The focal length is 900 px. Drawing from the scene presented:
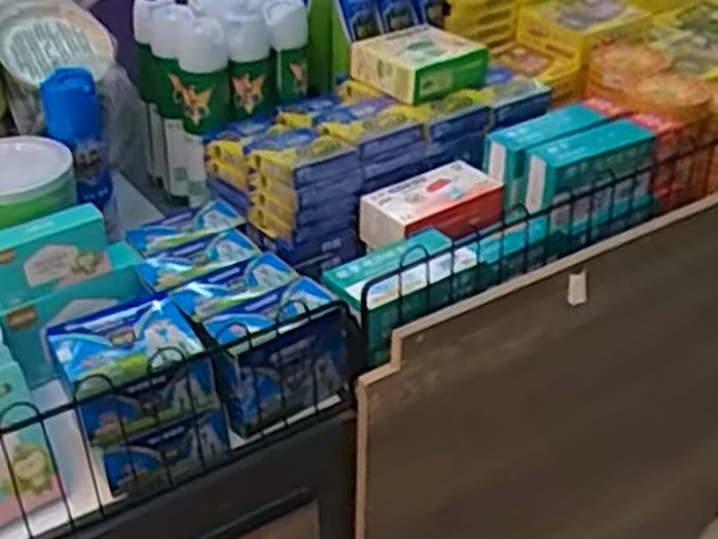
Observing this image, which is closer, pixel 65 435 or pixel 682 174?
pixel 65 435

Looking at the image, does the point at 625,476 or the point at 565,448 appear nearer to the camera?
the point at 565,448

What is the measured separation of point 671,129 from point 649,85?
12.7cm

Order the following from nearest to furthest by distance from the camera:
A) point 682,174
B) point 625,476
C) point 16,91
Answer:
point 16,91
point 682,174
point 625,476

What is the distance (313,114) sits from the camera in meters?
1.237

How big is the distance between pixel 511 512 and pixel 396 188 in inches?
18.31

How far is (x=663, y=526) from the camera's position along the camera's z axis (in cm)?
159.4

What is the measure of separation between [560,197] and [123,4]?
81.4cm

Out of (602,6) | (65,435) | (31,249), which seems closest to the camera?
(65,435)

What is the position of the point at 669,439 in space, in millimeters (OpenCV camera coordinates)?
(473, 260, 1434)

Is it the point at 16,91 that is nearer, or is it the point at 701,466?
the point at 16,91

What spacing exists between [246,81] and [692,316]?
2.261 feet

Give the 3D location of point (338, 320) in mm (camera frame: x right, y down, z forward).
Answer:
(-21, 52, 934)

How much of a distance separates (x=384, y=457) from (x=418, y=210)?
30.1cm

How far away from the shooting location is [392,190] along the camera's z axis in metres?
1.151

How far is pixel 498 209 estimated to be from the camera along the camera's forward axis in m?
1.153

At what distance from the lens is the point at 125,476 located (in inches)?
33.88

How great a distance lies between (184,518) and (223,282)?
255mm

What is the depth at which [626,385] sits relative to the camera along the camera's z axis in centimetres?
128.8

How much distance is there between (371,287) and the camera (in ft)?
3.106

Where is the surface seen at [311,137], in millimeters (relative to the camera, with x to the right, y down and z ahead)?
(-61, -169, 1159)

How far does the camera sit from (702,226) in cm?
118.8

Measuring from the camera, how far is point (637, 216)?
119.9 cm
